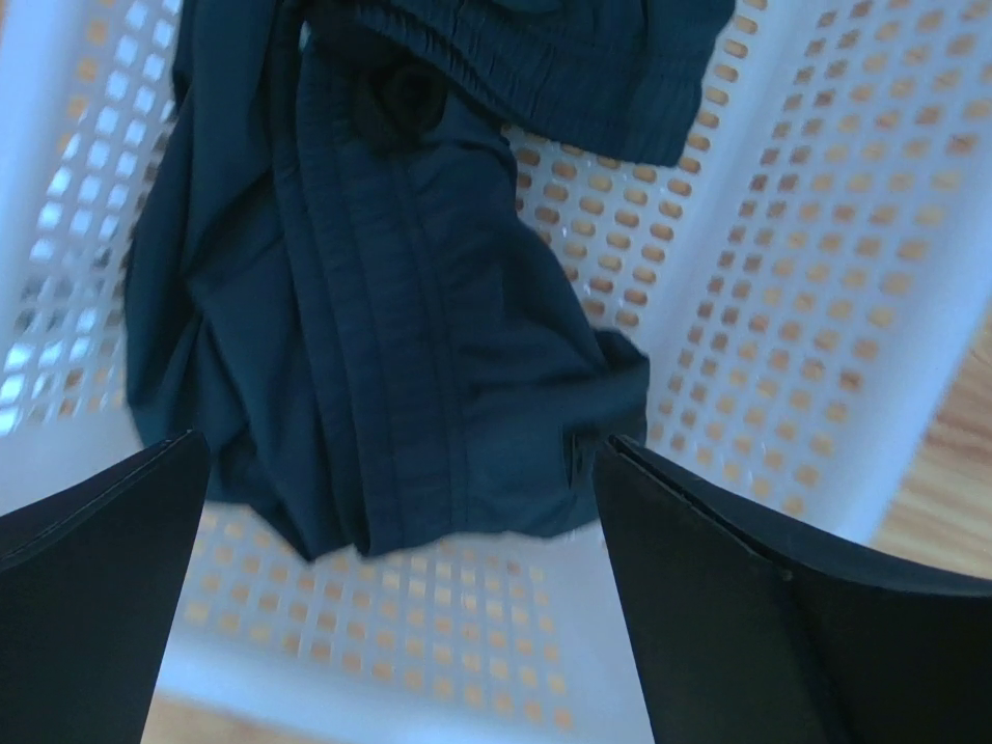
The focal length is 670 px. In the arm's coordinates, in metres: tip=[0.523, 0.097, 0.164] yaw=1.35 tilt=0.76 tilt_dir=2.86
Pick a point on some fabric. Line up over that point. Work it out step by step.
Fabric: pixel (362, 340)
Spot straight below the gripper: (385, 393)
Error right in the image: about -0.008 m
Error up in the image: about 0.018 m
Image right, in the arm's axes = (cos(yaw), sin(yaw)) = (cos(1.35), sin(1.35)) = (0.219, 0.976)
Image up, in the arm's axes = (-sin(yaw), cos(yaw)) = (-0.976, 0.219)
Move = error right * image right + error up * image up = -0.008 * (0.219, 0.976) + 0.018 * (-0.976, 0.219) = (-0.019, -0.004) m
New position = tip + move = (0.523, 0.097) + (-0.019, -0.004) = (0.504, 0.093) m
Distance to move = sqrt((-0.019)^2 + (-0.004)^2) = 0.019 m
Already lined up (within 0.02 m)? 0.019 < 0.02, so yes
